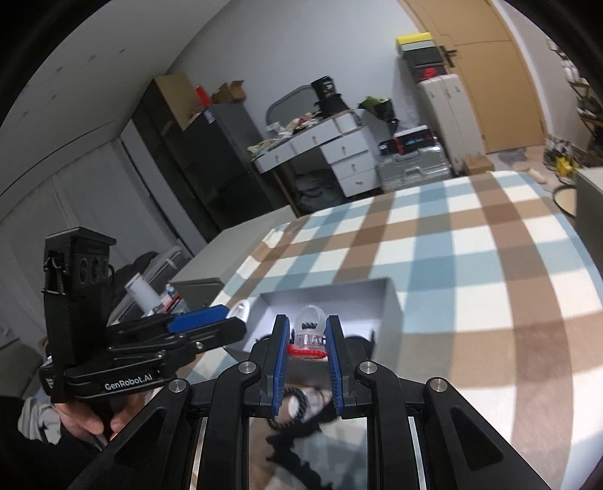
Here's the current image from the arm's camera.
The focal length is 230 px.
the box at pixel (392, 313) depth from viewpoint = 19.9 cm
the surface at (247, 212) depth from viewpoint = 225.6 cm
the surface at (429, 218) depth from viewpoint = 37.6 cm
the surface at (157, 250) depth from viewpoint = 289.3 cm
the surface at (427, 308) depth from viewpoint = 23.3 cm
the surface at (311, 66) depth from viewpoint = 152.8 cm
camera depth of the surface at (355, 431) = 16.1 cm
